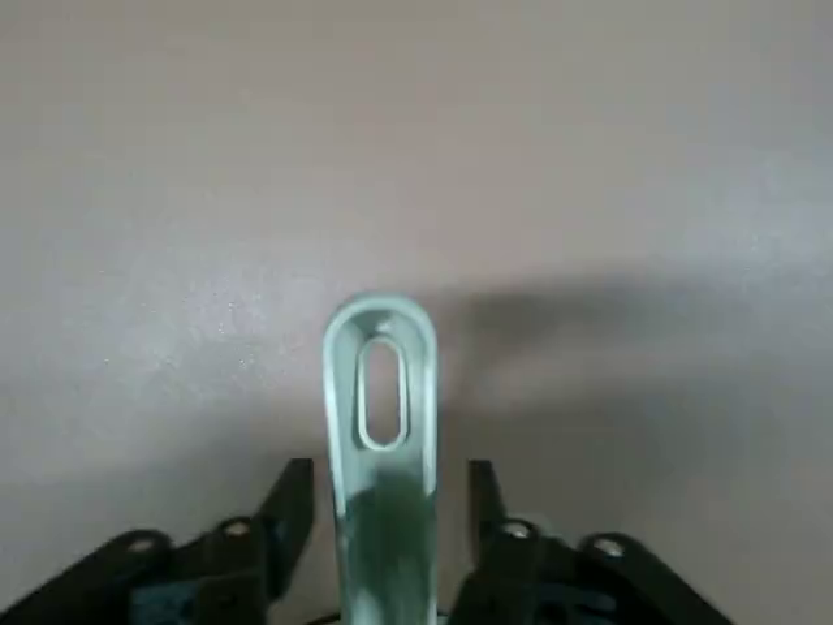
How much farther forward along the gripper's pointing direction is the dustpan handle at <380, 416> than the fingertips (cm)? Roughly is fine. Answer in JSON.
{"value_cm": 7}
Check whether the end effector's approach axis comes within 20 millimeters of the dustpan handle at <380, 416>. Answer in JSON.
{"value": true}
